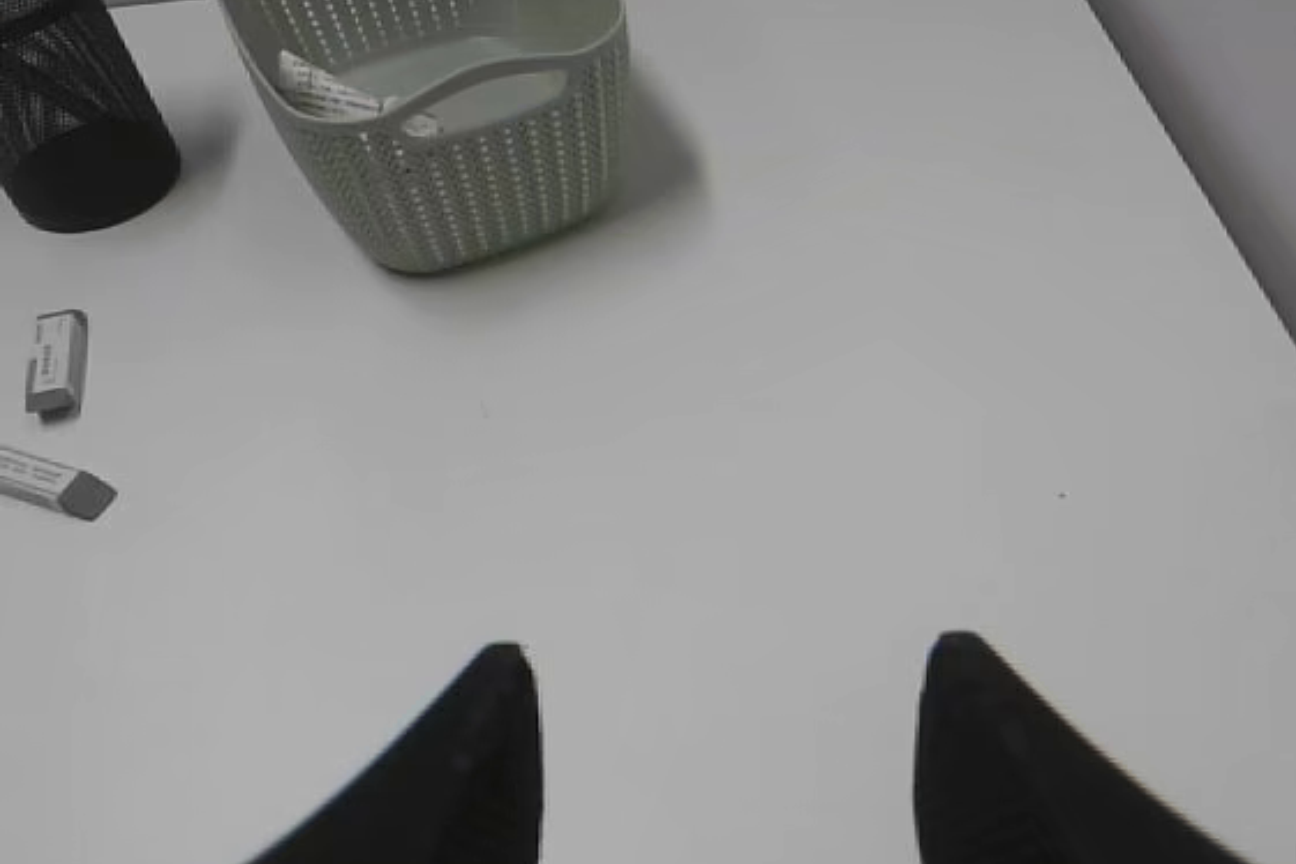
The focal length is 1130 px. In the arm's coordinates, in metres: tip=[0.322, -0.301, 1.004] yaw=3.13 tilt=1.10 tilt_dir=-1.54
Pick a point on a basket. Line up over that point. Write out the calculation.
Basket: at (500, 199)
Going straight down, the gripper lands: below the image
Gap right in the image ≈ -0.107 m
Gap up in the image ≈ 0.335 m
Image right, in the arm's axes = (cos(yaw), sin(yaw)) = (cos(3.13), sin(3.13)) = (-1.000, 0.012)
Image up, in the arm's axes = (-sin(yaw), cos(yaw)) = (-0.012, -1.000)
Move = gap right * image right + gap up * image up = -0.107 * (-1.000, 0.012) + 0.335 * (-0.012, -1.000) = (0.103, -0.336) m
Goal = tip + move = (0.322, -0.301) + (0.103, -0.336) = (0.425, -0.637) m
Length of the move = sqrt(0.103^2 + (-0.336)^2) = 0.351 m
Already lined up (within 0.02 m)? 0.351 >= 0.02, so no
